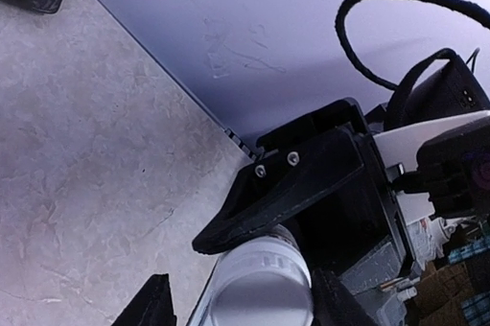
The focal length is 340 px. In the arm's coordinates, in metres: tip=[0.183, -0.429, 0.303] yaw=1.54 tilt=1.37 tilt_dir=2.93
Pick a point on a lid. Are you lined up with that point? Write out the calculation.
Lid: at (262, 311)
Where the gripper would land, going straight down: (241, 287)
Offset right in the image ≈ 0.000 m
Offset up in the image ≈ -0.009 m
Image right, in the arm's axes = (cos(yaw), sin(yaw)) = (cos(1.54), sin(1.54)) = (0.031, 1.000)
Image up, in the arm's axes = (-sin(yaw), cos(yaw)) = (-1.000, 0.031)
Move = offset right × image right + offset up × image up = 0.000 × (0.031, 1.000) + (-0.009) × (-1.000, 0.031) = (0.009, 0.000) m
New position = tip + move = (0.183, -0.429) + (0.009, 0.000) = (0.192, -0.429) m
Length of the move = √(0.009² + 0.000²) = 0.009 m
Lined up (within 0.02 m)? 0.009 < 0.02, so yes
